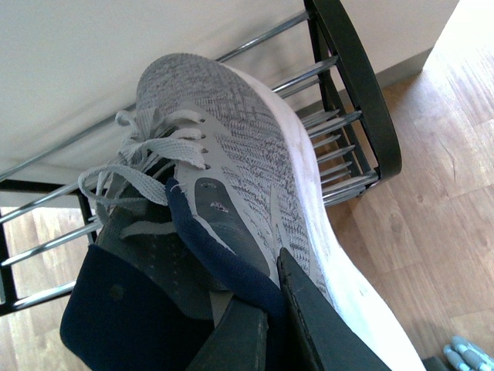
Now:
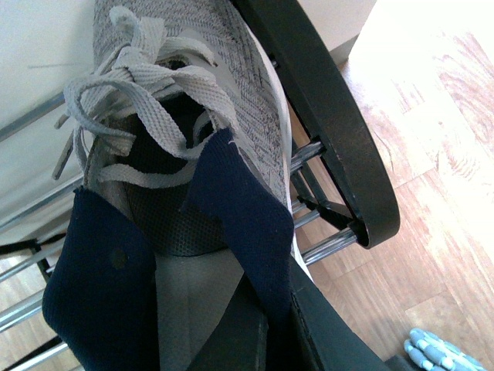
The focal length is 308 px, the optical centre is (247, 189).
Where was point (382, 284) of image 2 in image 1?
[429, 288]
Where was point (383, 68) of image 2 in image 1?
[457, 81]
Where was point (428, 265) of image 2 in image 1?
[481, 278]
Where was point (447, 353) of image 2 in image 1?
[488, 362]
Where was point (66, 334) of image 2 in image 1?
on the gripper
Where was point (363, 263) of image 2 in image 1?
[411, 264]
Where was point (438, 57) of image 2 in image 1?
out of view
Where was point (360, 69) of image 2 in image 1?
[433, 81]
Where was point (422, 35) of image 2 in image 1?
out of view
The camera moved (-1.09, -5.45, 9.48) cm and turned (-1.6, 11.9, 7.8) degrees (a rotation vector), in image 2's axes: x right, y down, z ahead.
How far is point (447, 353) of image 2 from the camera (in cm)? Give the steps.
Same point in image 1: (488, 362)
Lens distortion: small
Corrected for the turn = (488, 362) rotated by (1.6, -11.9, -7.8) degrees = (413, 304)
Disparity in y = 304 − 353 = -49 px
Pixels from centre = 304 − 189 = 115 px
Depth = (focal length × move down − pixels from centre × move ahead) ÷ disparity = (308 × (-5.45) − 115 × 9.48) ÷ (-49) = (-1678.6 − 1090.2) ÷ (-49) = -2768.8 ÷ (-49) = 56.5 cm
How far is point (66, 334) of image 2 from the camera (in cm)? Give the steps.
Same point in image 1: it moves with the camera, so can't triangulate
Estimated depth ≈ 8.3 cm
